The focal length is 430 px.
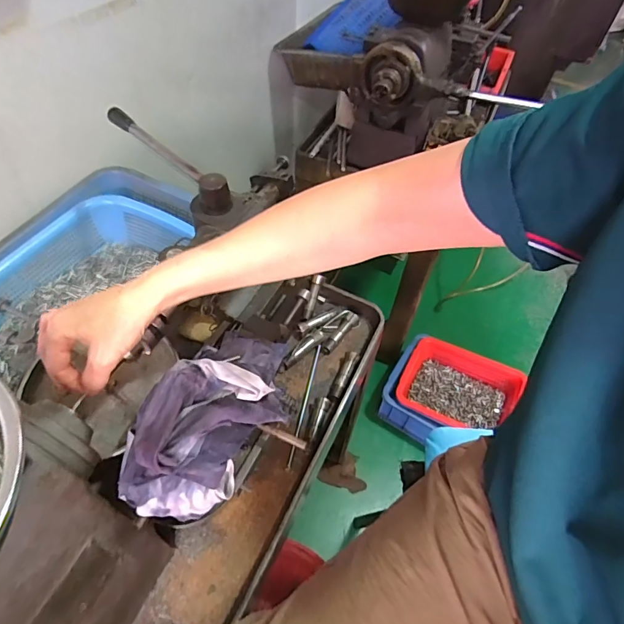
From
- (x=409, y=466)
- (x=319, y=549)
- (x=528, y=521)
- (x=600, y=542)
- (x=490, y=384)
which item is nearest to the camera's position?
(x=600, y=542)

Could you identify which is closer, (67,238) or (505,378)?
(67,238)

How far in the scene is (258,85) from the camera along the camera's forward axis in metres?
1.084

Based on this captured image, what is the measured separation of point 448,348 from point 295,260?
1012mm

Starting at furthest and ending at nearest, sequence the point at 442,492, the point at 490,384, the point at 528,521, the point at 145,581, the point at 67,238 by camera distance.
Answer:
the point at 490,384 > the point at 67,238 > the point at 145,581 > the point at 442,492 > the point at 528,521

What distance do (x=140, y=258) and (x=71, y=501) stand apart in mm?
460

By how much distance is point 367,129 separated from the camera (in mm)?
855

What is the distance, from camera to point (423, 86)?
713 mm

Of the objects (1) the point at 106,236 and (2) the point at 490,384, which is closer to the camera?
(1) the point at 106,236

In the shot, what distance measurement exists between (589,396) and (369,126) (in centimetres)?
72.3

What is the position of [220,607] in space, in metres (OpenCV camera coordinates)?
(-0.099, 0.321, 0.475)

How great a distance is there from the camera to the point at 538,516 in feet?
0.999

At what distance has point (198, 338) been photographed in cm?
51.8

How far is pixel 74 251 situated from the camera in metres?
0.668

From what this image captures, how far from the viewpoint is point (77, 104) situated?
2.321 feet

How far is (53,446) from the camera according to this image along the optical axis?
31.0cm

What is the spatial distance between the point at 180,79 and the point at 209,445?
0.855m

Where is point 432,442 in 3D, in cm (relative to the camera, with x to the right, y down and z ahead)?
(15.6, 16.8, 55.8)

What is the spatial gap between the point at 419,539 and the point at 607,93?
0.359 meters

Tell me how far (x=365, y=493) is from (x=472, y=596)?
0.873 meters

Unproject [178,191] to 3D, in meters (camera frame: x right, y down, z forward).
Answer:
(-0.212, -0.192, 0.673)

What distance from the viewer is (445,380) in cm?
127.4

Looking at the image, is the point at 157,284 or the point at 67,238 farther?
the point at 67,238
